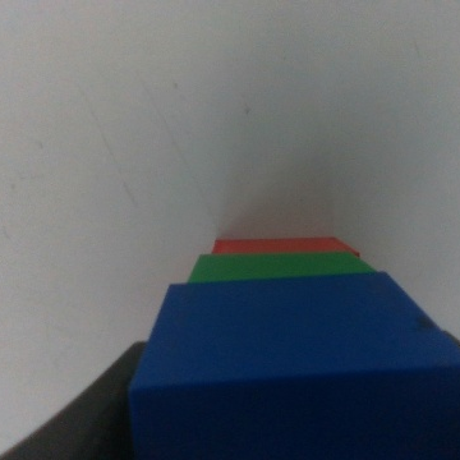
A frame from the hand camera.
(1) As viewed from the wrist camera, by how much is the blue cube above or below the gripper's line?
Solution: 1.0 cm up
